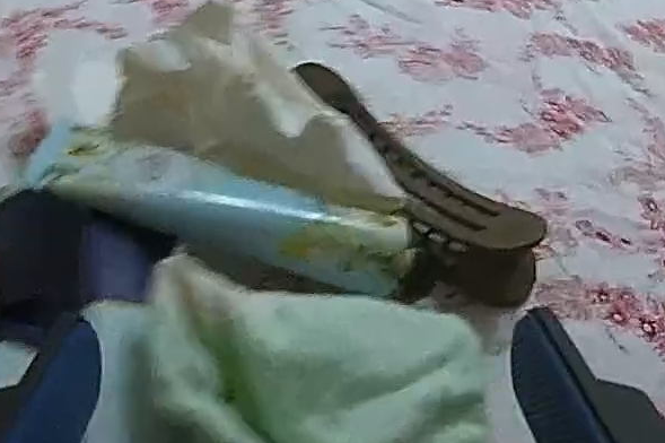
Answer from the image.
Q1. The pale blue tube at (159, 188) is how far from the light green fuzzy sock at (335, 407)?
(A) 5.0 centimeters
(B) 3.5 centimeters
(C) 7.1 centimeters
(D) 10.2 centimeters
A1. C

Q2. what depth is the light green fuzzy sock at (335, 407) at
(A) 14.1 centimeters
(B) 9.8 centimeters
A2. A

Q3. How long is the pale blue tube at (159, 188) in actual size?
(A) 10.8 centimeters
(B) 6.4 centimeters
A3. A

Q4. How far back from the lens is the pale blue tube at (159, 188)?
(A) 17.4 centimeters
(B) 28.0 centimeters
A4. A

